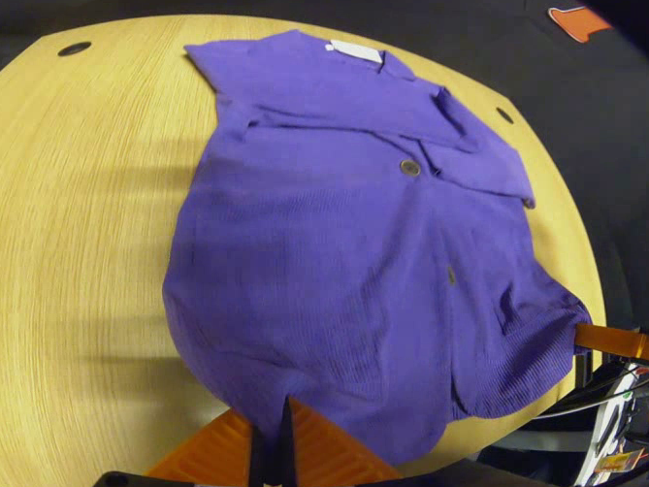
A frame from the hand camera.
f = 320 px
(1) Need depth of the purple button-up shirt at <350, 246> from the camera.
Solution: About 25.2 cm
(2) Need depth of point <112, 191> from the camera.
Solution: About 20.9 cm
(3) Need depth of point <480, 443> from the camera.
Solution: About 24.3 cm
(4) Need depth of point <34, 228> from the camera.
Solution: About 17.1 cm
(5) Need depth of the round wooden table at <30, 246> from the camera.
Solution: About 16.4 cm
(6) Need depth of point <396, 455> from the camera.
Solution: About 18.8 cm
